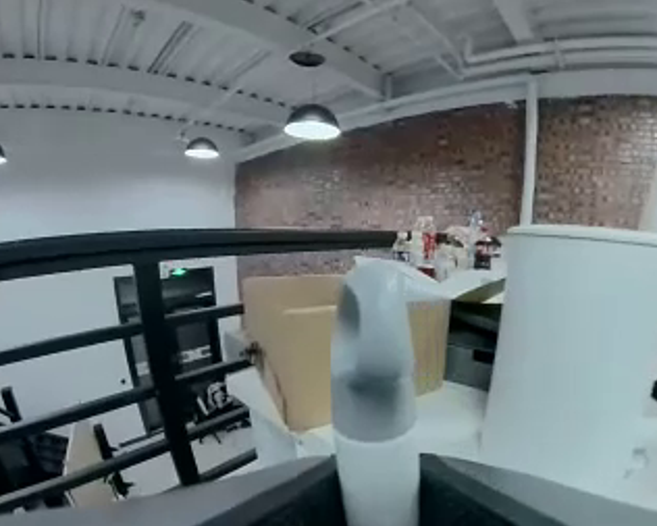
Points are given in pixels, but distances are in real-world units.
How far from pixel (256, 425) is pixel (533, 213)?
3.03 meters.
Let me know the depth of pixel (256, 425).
0.47 meters.
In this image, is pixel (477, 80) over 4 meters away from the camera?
No.
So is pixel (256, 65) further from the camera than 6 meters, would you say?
No.
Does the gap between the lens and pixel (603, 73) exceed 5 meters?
No.
